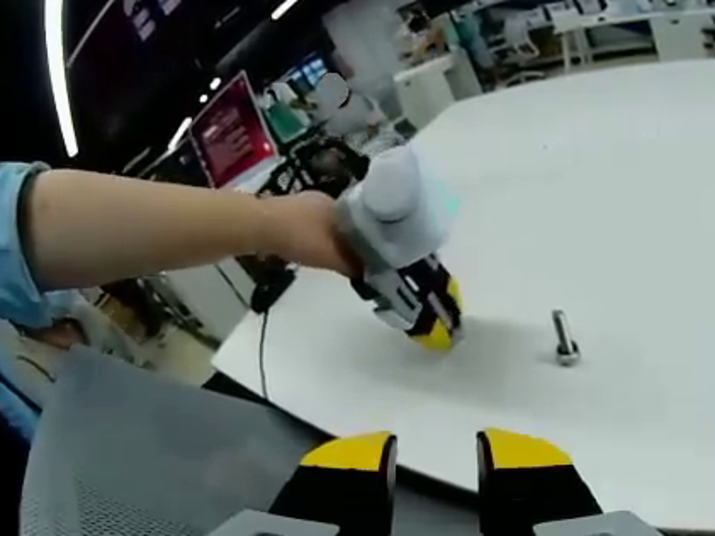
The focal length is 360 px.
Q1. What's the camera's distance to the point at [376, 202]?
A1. 21.6 cm

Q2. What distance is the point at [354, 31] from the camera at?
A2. 469.3 cm

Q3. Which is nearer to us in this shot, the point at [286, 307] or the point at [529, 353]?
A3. The point at [529, 353]

